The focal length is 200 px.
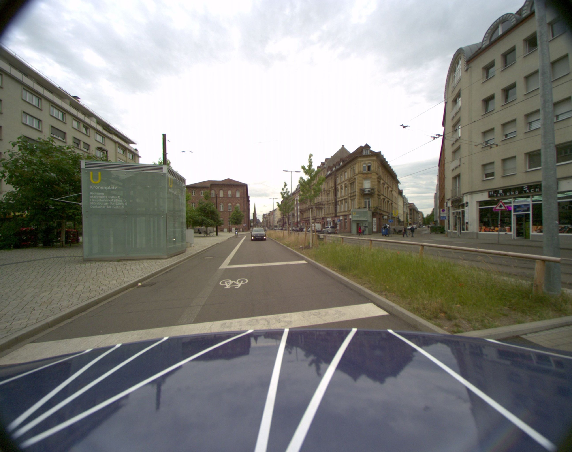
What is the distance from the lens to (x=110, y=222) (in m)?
8.87

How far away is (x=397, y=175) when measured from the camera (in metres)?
63.8

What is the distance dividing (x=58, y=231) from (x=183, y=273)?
68.0 ft

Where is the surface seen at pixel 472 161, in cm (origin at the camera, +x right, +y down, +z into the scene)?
(1762, -631, 1912)

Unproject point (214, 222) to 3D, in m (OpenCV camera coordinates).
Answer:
(-12.15, -0.93, 33.62)

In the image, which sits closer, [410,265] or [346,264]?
[410,265]

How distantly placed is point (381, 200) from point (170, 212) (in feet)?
138

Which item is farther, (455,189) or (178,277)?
(455,189)

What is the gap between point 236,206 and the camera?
56.9 meters

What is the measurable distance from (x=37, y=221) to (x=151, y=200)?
460 inches

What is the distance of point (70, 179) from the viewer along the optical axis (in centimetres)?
1415

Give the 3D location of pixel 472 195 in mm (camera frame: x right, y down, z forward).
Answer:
(17727, -3082, 19214)

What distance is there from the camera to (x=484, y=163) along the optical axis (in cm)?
1815

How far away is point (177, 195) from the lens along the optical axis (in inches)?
426

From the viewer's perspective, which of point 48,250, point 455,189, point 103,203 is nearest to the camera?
point 103,203

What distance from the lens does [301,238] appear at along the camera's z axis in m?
15.2

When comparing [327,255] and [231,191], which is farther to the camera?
[231,191]

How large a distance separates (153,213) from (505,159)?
26.0 m

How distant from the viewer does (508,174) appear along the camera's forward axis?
54.7ft

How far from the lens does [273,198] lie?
164ft

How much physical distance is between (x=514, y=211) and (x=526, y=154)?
4386 millimetres

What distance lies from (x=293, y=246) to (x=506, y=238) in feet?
58.9

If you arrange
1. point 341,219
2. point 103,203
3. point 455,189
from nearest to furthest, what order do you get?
point 103,203 → point 455,189 → point 341,219
